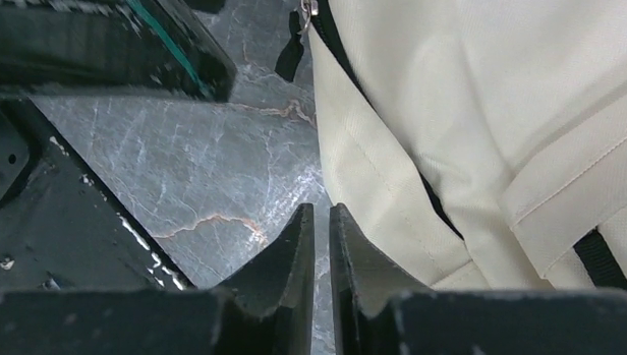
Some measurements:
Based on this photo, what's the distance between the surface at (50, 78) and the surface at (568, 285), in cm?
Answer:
Close to 17.4 cm.
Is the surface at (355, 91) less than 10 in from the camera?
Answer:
Yes.
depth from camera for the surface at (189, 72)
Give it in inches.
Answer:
4.8 in from the camera.
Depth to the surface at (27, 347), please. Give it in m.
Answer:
The camera is 0.033 m from the surface at (27, 347).
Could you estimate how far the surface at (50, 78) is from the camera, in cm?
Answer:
Looks like 11.3 cm.
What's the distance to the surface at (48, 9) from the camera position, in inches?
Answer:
Roughly 4.1 in.
